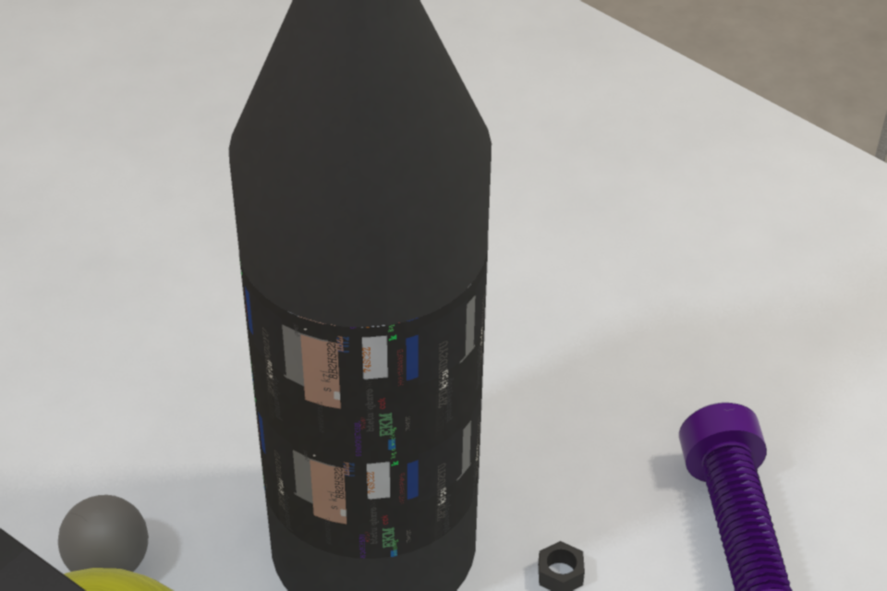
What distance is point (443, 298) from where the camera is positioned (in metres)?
0.458

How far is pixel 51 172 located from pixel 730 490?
1.163 ft

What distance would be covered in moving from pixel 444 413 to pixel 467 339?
0.027m

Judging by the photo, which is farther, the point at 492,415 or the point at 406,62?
the point at 492,415

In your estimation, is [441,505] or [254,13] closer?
[441,505]

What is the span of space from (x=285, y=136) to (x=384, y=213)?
3.4cm

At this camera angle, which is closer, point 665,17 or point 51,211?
point 51,211

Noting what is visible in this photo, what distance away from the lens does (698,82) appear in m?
0.792

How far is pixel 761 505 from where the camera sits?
0.570 m

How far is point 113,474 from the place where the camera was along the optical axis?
60.6 cm

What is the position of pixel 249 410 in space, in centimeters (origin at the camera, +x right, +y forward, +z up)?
(-7.8, 63.1, -4.6)

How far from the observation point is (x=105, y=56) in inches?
31.62

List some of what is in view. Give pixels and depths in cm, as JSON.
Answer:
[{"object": "ball", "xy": [103, 535], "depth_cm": 54.9}, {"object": "bolt", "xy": [735, 491], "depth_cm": 57.2}]

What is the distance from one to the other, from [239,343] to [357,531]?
0.160 meters

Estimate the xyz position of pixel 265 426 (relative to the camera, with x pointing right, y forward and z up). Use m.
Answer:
(-0.058, 0.511, -0.042)

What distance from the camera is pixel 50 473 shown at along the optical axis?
23.87 inches

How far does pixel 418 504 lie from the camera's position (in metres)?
0.516

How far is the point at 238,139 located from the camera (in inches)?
17.52
